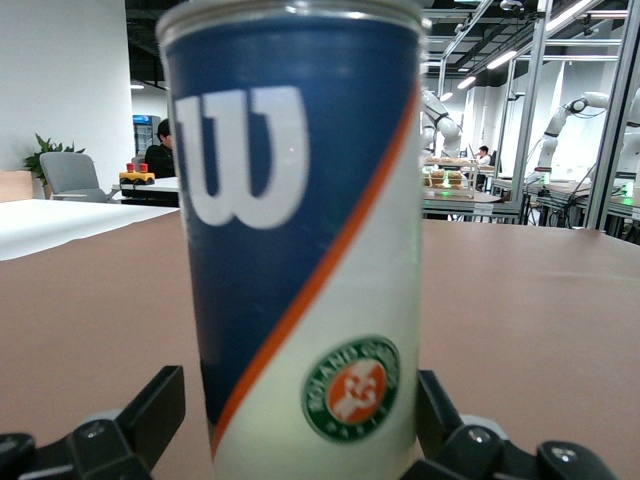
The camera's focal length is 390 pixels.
[request] Give a pixel on the can, and its distance along the optical axis in inches. Answer "not visible" if you can't see it.
[reply] <300, 251>, 3.7 in
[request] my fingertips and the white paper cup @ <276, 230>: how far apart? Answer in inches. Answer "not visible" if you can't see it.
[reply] not visible
